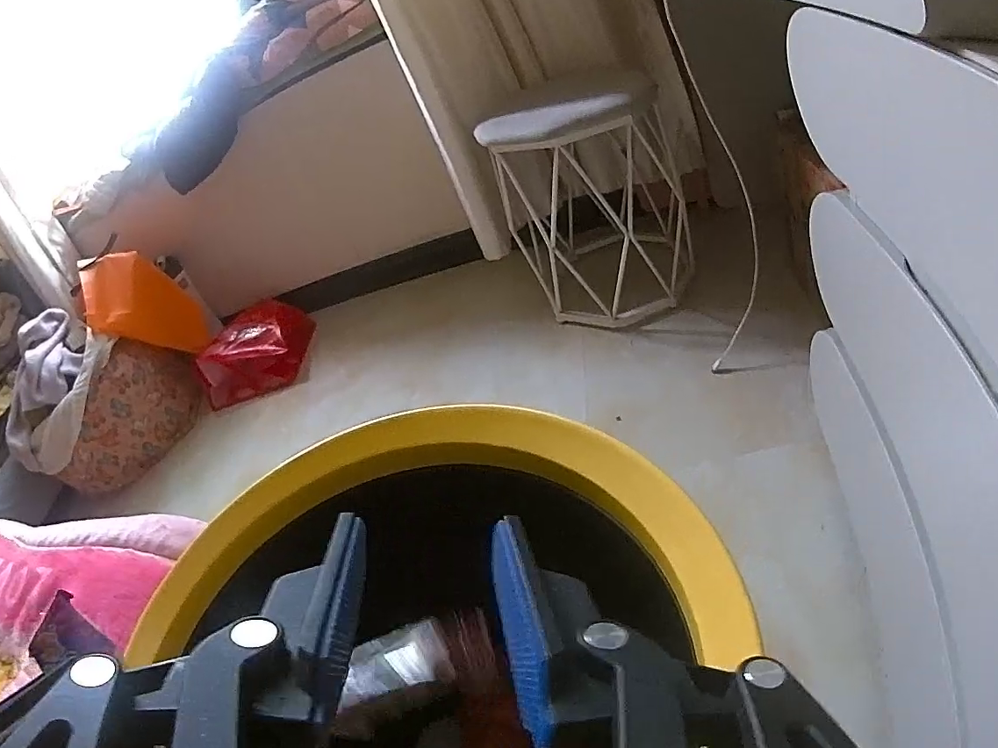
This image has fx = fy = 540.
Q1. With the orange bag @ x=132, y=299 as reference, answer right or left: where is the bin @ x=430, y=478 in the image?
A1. right

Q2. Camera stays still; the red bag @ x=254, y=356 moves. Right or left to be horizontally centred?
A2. right

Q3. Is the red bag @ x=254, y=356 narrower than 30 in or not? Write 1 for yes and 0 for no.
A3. 1

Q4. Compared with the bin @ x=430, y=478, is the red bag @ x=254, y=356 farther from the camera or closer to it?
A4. farther

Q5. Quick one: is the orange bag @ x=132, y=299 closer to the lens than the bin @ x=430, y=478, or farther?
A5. farther

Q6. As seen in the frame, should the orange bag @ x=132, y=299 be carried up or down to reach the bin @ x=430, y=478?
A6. down

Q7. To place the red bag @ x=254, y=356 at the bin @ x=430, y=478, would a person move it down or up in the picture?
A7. down

